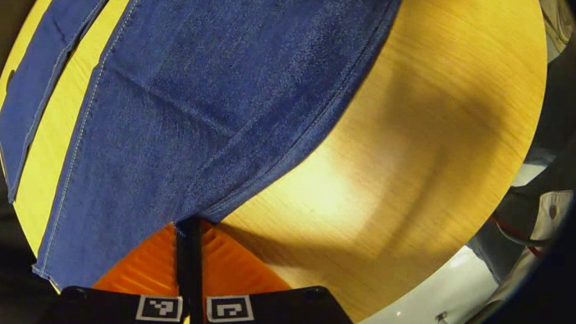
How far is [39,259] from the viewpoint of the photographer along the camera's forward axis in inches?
8.16

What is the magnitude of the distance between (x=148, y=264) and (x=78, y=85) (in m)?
0.231

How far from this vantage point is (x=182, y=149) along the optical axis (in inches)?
5.91

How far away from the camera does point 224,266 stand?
10.1 cm

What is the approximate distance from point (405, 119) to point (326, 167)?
47mm

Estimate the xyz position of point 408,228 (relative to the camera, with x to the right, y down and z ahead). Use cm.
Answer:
(6.2, 3.8, 11.8)

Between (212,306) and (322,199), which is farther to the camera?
(322,199)

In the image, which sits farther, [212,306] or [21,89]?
[21,89]

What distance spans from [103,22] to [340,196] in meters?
0.286

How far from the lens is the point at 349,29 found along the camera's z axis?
0.387ft

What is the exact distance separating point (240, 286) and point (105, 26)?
284 millimetres

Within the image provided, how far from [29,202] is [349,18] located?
425mm

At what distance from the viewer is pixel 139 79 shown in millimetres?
161

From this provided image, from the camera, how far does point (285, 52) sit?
13.0 centimetres

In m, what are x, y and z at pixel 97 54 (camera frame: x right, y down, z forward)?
(-0.183, -0.119, 0.186)

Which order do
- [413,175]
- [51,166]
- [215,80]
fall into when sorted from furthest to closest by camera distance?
[51,166] > [215,80] > [413,175]

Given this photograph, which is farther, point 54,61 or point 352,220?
point 54,61

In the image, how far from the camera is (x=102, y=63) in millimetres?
175

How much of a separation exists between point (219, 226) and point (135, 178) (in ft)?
0.242

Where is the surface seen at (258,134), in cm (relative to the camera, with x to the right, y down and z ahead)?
(-1.5, -1.6, 13.6)

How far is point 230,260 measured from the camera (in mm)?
107

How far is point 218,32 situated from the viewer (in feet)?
0.464

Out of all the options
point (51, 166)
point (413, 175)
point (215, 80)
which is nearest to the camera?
point (413, 175)
